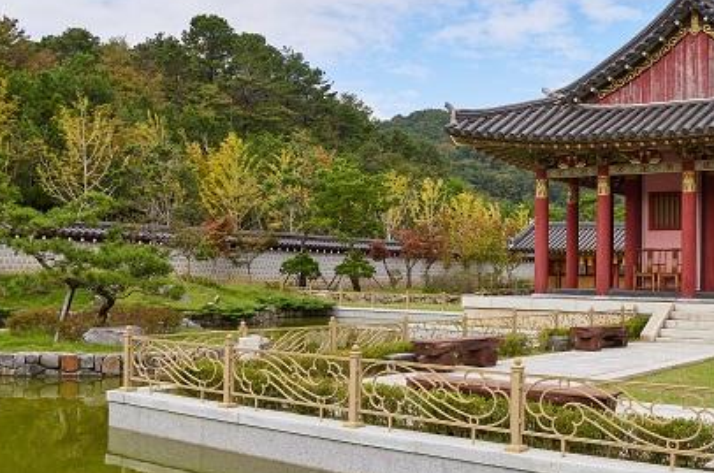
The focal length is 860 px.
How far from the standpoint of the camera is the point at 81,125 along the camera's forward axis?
144ft

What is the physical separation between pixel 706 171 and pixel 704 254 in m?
2.29

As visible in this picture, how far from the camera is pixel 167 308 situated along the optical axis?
26.2 metres

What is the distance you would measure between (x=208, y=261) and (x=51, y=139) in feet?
34.8

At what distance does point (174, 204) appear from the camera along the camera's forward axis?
46.7 m

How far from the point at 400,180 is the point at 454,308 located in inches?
852

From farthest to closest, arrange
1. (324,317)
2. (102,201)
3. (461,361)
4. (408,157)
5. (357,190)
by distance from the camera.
(408,157) → (357,190) → (324,317) → (102,201) → (461,361)

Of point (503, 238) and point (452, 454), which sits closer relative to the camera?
point (452, 454)

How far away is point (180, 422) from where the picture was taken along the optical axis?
38.0 feet

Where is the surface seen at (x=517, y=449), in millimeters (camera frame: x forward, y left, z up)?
(8310, -1584, -2096)

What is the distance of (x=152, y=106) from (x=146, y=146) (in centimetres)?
1203

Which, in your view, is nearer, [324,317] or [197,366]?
[197,366]

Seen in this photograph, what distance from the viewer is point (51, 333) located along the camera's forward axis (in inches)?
866

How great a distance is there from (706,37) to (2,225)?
19733 mm

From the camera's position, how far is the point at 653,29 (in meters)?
22.2

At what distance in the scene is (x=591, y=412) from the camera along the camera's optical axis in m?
8.22

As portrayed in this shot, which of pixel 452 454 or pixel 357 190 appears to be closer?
pixel 452 454

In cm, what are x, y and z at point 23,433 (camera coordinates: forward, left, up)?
(1328, 490, -292)

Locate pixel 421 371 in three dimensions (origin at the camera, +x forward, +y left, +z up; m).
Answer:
(12.25, -0.93, -1.94)

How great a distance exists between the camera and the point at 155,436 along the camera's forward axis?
11884 mm

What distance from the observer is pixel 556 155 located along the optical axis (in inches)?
894

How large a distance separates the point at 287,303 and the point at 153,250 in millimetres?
15798

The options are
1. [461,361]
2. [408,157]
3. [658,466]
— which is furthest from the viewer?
[408,157]
